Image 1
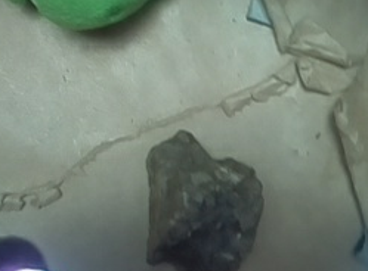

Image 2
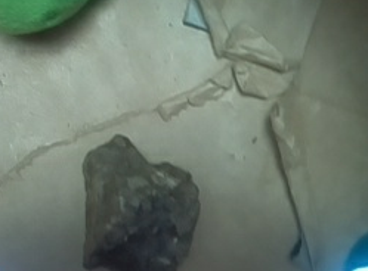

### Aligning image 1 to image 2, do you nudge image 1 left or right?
left

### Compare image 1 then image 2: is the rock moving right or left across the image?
left

